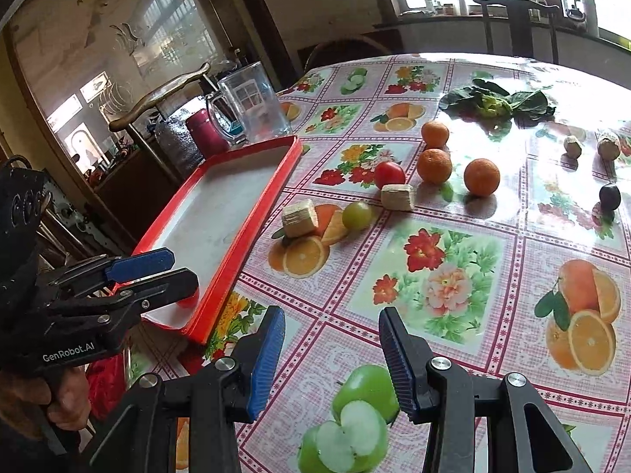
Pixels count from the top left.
Prompt: gripper aperture needed for the green fruit @ x=358, y=215?
[A] 1.2 centimeters
[B] 2.6 centimeters
Response: B

Prompt: Which has the larger depth value, the tablecloth @ x=452, y=249 or the green fruit @ x=358, y=215?
[A] the green fruit
[B] the tablecloth
Response: A

